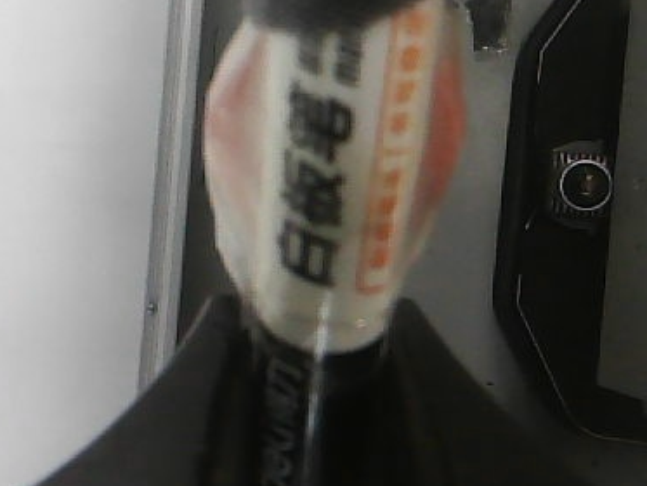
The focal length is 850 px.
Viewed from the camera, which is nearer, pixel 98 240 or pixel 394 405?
pixel 394 405

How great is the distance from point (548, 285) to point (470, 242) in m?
0.147

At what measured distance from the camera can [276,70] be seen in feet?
0.256

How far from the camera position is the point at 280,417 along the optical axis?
4.04 inches

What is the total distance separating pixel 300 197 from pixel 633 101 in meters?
0.785

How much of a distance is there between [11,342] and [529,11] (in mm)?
844

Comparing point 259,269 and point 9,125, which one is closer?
point 259,269

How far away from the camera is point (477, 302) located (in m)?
1.045

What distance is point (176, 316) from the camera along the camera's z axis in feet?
1.273

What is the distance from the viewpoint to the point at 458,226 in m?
1.043

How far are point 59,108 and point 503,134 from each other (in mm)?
771

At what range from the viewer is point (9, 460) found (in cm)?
33.6

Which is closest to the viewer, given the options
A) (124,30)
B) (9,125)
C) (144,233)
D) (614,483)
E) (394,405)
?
(394,405)

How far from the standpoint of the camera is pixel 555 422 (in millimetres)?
1032

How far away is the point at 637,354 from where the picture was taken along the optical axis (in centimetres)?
75.9

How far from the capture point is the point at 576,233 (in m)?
0.890

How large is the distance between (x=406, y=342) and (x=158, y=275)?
28.7 centimetres

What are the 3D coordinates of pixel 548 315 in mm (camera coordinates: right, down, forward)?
(239, 75, 917)

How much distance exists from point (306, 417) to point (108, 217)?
0.271 metres

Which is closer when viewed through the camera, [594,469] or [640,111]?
[640,111]

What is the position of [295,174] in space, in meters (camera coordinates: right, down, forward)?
(-0.003, -0.007, 0.083)

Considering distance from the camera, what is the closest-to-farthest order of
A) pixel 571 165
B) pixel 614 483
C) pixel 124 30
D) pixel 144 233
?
pixel 124 30
pixel 144 233
pixel 571 165
pixel 614 483

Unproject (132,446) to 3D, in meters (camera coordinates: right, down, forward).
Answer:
(-0.018, 0.019, 0.083)
